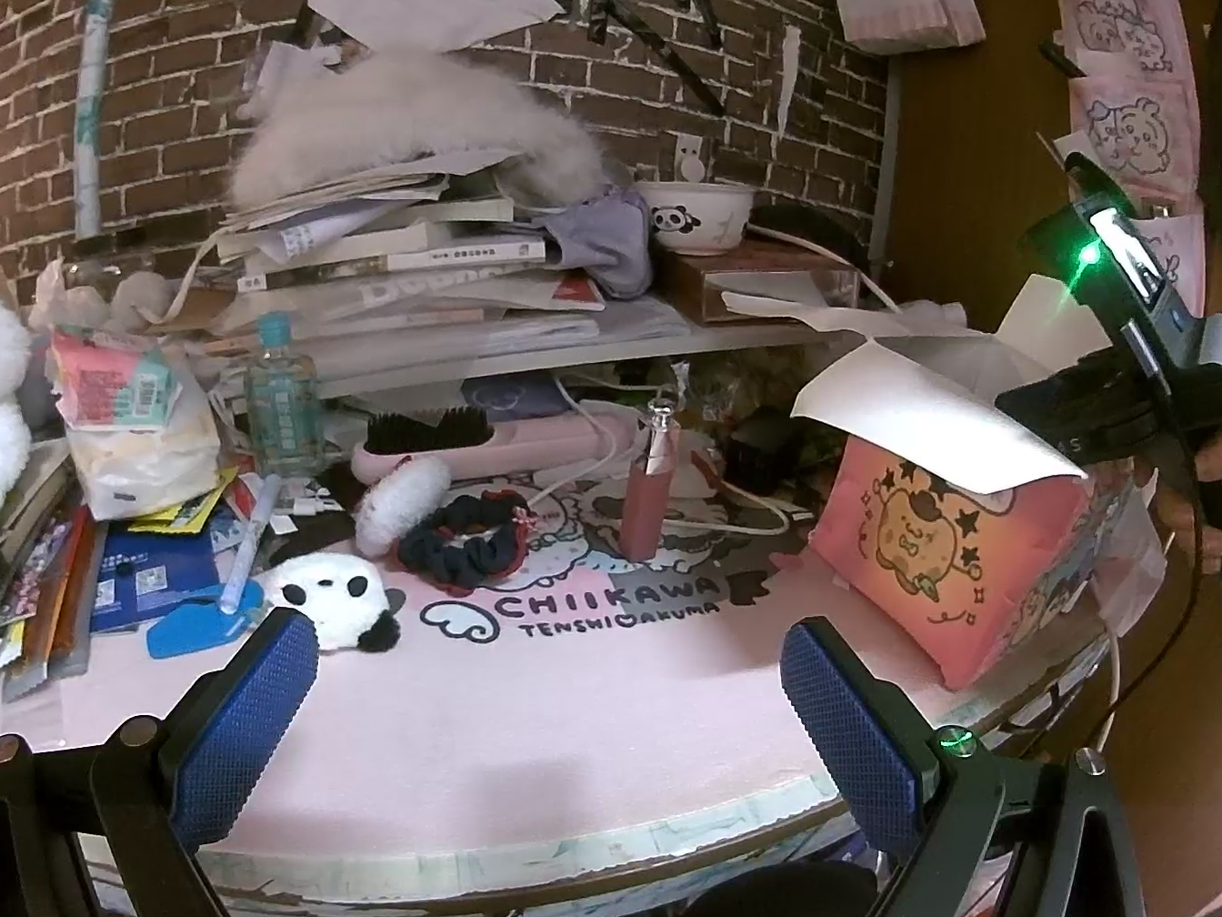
With equal real widths, which would appear narrower in the image: the plastic bottle at (283, 409) or the white panda plush? Answer: the plastic bottle
If the lens is focused on the white panda plush, should I tell the photographer to turn the focus farther or nearer to sharpen the plastic bottle at (283, 409)? Answer: farther
If this photo were rotated 90 degrees counterclockwise, would the plastic bottle at (283, 409) end up nearer the bottom or top? Answer: bottom
If the image were displayed upside down on a monitor, which of the dark scrunchie or the plastic bottle at (283, 409) would a viewer see further down the screen? Answer: the plastic bottle
